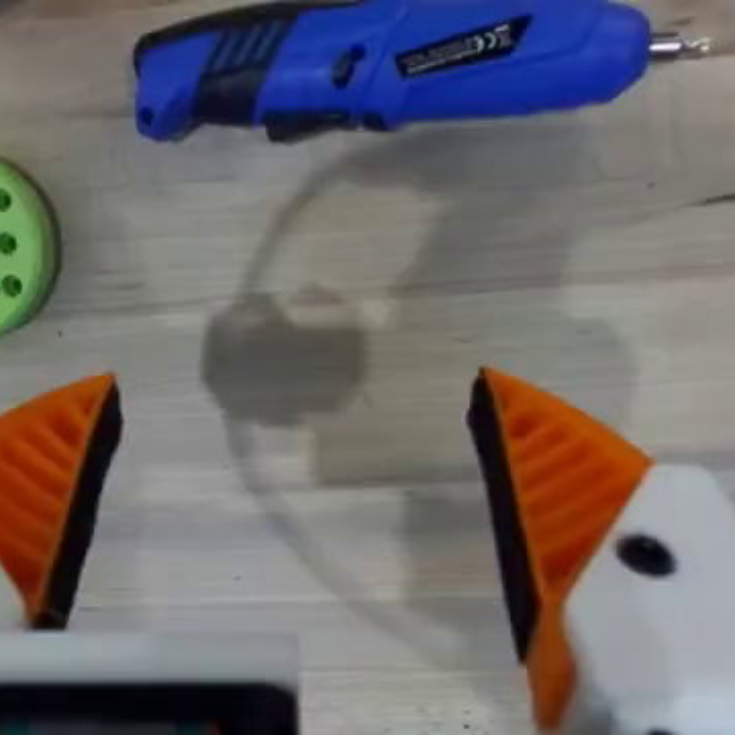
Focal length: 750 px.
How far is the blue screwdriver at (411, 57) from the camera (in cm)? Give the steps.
Real size ≈ 20.0 cm
Opposite edges: (135, 87), (651, 31)
Apparent size = √((651 - 135)² + (87 - 31)²) = 519 px
Depth = focal length · real size / apparent size = 750 · 20.0 / 519 = 28.9 cm
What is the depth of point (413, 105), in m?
0.29
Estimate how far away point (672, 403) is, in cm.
33.5
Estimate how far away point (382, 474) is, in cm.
35.4
